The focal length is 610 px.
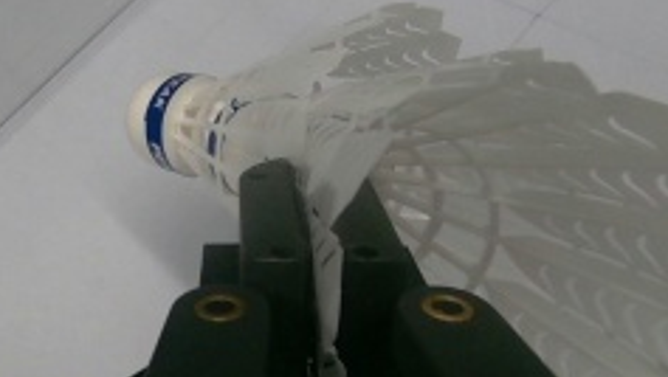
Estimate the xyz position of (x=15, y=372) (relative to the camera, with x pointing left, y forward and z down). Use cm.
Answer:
(9.4, 16.9, 5.5)

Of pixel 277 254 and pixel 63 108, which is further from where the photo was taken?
pixel 63 108

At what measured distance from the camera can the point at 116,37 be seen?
8.80 inches

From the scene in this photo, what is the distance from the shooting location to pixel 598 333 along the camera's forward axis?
0.149m

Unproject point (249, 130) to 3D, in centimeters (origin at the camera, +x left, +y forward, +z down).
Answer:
(1.8, 12.6, -1.2)

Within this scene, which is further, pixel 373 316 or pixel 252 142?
pixel 252 142

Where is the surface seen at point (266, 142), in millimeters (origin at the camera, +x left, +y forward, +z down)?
(14, 122, -9)

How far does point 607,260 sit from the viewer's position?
0.501 ft

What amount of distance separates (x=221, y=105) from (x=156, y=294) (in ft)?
0.224

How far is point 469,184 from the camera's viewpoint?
6.26 inches

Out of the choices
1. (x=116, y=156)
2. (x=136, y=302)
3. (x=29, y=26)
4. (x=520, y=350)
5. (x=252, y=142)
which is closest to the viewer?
(x=520, y=350)

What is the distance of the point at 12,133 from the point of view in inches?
8.26

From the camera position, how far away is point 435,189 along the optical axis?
0.526 feet

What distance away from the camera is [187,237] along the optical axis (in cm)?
18.1

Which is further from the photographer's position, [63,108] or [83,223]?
[63,108]

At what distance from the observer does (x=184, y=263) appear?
0.178 m

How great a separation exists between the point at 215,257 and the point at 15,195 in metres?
0.140

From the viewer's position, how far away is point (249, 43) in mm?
213

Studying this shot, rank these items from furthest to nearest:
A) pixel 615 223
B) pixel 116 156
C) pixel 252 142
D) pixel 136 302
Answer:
pixel 116 156
pixel 136 302
pixel 615 223
pixel 252 142

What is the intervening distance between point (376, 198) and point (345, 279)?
0.024 meters

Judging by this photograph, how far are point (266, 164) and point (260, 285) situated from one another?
38mm

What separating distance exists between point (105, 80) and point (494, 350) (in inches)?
7.38

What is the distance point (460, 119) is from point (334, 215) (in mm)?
67
